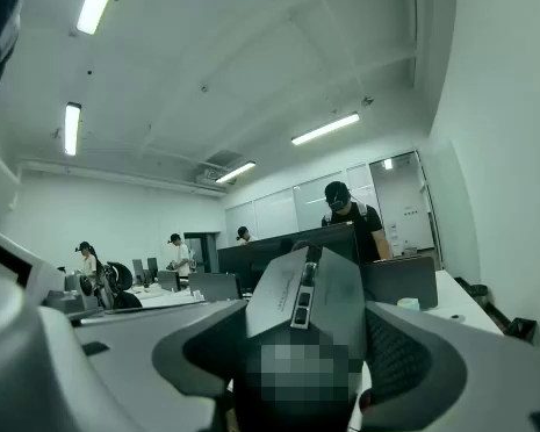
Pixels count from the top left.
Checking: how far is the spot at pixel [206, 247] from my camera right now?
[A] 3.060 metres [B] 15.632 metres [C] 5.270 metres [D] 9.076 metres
C
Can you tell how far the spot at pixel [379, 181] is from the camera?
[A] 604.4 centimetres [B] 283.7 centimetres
B
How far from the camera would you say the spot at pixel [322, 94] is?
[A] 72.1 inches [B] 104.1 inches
B
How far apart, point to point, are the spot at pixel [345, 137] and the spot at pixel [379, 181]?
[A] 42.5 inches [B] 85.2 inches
A
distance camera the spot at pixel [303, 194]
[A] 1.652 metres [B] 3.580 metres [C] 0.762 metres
B
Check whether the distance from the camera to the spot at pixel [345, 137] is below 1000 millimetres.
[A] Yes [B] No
B
